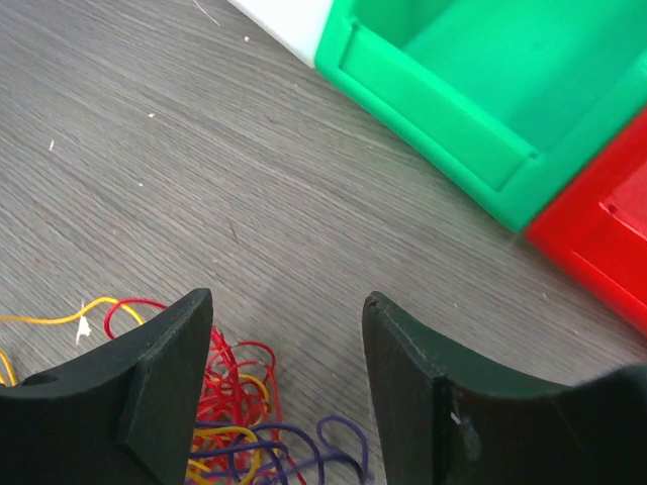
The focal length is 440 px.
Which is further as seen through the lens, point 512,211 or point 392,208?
point 392,208

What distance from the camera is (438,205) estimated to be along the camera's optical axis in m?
0.208

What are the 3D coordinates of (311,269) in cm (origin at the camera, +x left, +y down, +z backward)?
(0.6, 1.3, -20.9)

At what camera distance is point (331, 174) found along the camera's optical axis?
8.78 inches

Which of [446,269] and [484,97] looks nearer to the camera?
[446,269]

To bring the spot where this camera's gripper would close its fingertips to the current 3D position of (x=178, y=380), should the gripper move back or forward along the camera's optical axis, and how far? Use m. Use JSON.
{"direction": "back", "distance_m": 0.044}

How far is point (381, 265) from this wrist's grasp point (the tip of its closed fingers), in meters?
0.069

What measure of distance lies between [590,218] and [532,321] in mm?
54

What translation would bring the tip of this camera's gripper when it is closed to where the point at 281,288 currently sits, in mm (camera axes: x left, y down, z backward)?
(7, 2, -60)

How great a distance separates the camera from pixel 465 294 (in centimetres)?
19.4

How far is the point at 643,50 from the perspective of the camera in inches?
8.35

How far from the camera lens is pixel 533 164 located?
0.158m

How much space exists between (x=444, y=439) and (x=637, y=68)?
123 mm

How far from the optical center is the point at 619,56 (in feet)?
0.701

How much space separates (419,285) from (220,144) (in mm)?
130

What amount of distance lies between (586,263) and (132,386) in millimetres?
149

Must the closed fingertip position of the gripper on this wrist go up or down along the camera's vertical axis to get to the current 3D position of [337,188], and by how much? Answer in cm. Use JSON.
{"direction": "up", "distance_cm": 4.7}

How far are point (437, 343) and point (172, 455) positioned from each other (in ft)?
0.220

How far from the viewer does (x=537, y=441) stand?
51 millimetres

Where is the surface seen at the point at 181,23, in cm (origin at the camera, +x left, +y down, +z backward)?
(9.1, -14.0, -27.4)

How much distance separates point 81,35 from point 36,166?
10.0 centimetres

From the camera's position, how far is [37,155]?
0.262 metres

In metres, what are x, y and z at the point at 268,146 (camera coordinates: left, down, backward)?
(0.030, -0.052, -0.235)

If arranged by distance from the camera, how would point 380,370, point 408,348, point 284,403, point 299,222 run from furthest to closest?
point 299,222
point 284,403
point 380,370
point 408,348

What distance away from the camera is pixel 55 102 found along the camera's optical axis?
27.3 cm

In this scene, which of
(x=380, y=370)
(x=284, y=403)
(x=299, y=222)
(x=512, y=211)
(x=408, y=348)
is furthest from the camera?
(x=299, y=222)
